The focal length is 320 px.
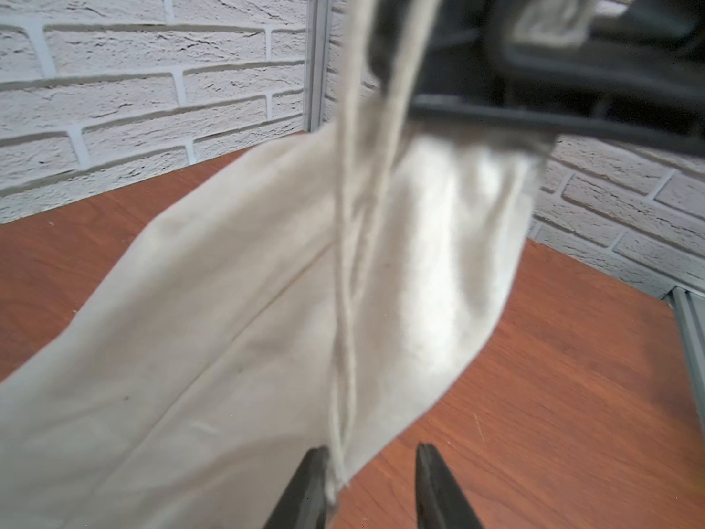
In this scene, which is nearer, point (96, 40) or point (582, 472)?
point (582, 472)

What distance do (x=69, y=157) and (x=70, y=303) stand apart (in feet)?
0.636

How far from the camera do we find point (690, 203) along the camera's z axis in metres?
0.417

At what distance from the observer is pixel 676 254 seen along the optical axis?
453mm

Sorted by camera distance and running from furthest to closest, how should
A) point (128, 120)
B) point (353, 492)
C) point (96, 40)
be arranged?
1. point (128, 120)
2. point (96, 40)
3. point (353, 492)

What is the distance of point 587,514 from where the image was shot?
23.2 centimetres

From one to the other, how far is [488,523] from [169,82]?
579 millimetres

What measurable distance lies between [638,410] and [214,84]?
0.671m

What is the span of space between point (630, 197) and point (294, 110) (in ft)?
1.967

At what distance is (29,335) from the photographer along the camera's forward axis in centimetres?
28.1

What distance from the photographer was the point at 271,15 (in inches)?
21.24

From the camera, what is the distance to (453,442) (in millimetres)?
257

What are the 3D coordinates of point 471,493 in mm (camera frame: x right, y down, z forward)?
(90, 162, 231)

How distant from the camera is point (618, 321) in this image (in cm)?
40.3

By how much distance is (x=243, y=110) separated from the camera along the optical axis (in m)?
0.569

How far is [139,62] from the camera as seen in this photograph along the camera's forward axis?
16.52 inches

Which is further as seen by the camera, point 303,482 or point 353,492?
point 353,492

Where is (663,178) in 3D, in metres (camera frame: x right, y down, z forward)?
(0.435, -0.112, 0.422)

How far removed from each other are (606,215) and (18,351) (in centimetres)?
70.5

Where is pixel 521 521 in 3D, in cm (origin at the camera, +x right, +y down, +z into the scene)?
(12.5, 17.7, 22.2)

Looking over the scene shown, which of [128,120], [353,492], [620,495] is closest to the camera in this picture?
[353,492]

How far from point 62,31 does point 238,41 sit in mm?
219

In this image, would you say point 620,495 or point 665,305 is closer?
point 620,495
